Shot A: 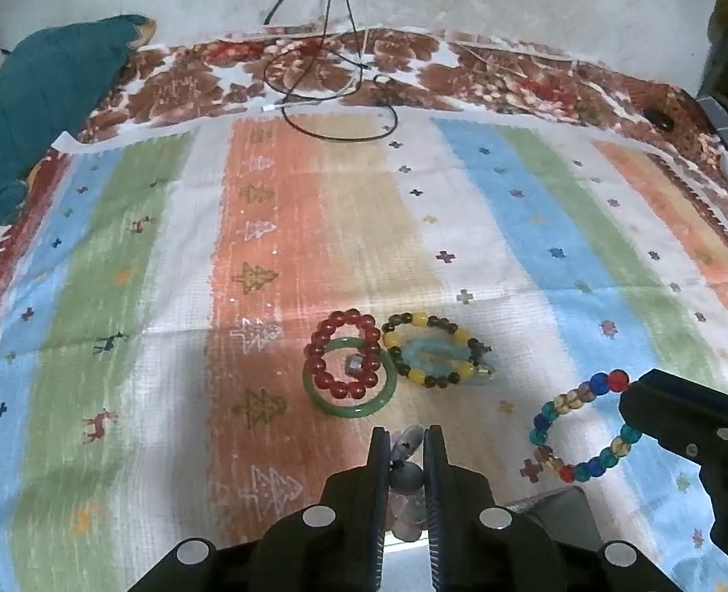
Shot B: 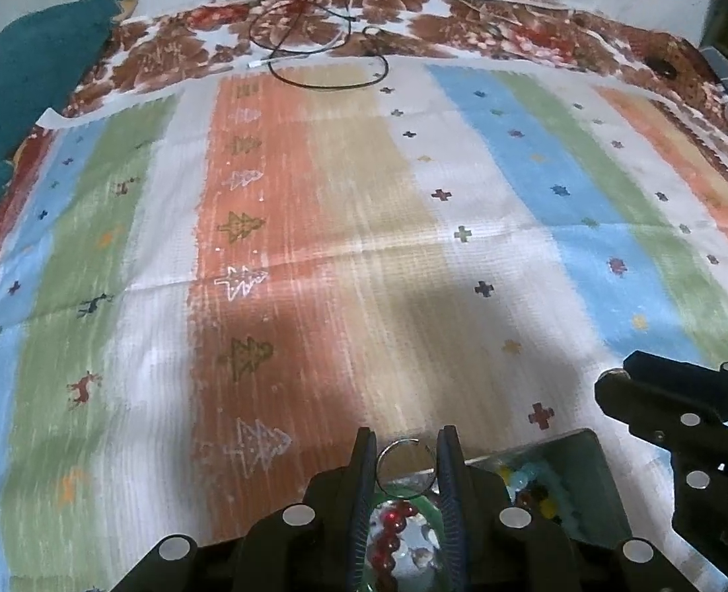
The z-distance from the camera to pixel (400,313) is two hundred ninety-nine millimetres.
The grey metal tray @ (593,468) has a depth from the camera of one hundred seventy-eight millimetres.
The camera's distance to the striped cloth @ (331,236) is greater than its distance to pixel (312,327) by fifty-five millimetres.
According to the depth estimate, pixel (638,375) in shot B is one hundred thirty-three millimetres from the camera.
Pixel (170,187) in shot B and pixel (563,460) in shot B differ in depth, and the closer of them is pixel (563,460) in shot B.
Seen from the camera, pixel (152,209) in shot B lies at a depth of three hundred sixty-five millimetres.
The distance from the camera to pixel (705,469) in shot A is eighty-four millimetres.
